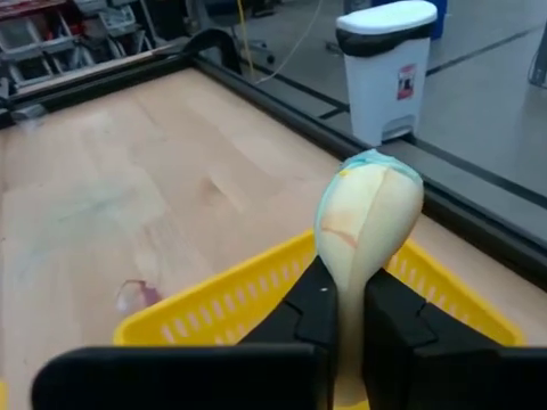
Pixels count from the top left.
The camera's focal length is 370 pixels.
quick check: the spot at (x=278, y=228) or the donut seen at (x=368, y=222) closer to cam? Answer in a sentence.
Pretty sure it's the donut seen at (x=368, y=222).
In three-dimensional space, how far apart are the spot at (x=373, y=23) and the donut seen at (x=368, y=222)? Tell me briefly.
Roughly 1.66 metres in a straight line.
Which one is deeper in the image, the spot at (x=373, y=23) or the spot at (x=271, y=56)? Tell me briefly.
Looks like the spot at (x=271, y=56).
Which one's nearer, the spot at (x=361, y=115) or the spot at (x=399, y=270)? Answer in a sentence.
The spot at (x=399, y=270) is closer.
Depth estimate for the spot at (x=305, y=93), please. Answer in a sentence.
The spot at (x=305, y=93) sits about 2.56 metres away.
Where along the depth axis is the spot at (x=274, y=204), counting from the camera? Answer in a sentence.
The depth is 0.33 metres.
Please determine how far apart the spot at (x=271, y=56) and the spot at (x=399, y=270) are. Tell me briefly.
roughly 3.29 metres
